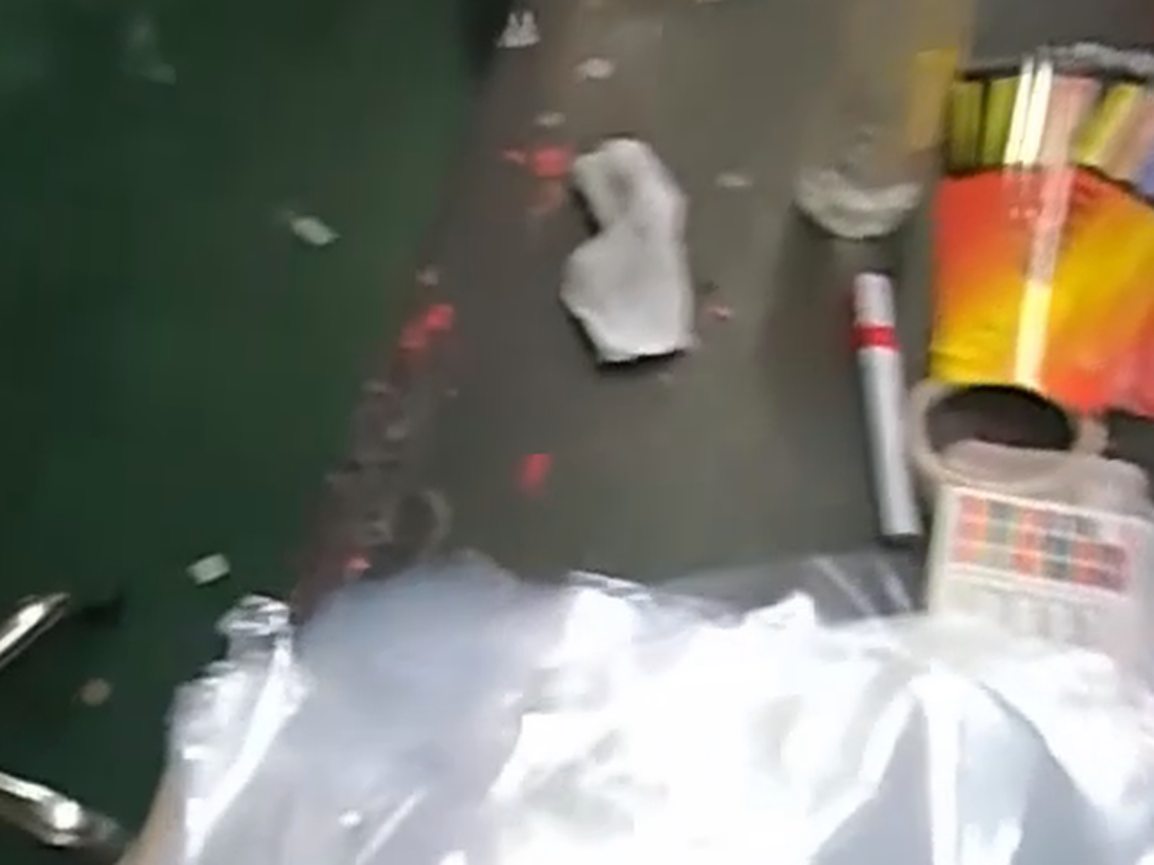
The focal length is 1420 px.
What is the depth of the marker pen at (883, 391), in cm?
68.3
